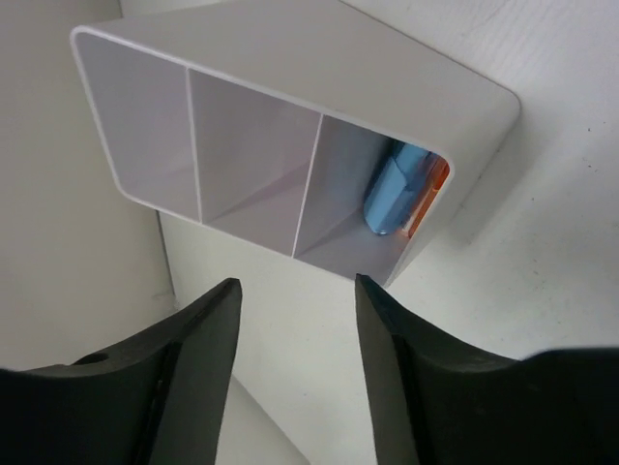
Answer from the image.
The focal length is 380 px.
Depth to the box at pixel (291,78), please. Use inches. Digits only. 5.8
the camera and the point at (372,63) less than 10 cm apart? no
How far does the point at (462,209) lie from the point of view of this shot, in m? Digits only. 0.224
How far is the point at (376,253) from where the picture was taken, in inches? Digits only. 8.6
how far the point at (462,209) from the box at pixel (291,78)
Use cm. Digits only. 13.2
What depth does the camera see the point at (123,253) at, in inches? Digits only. 26.1
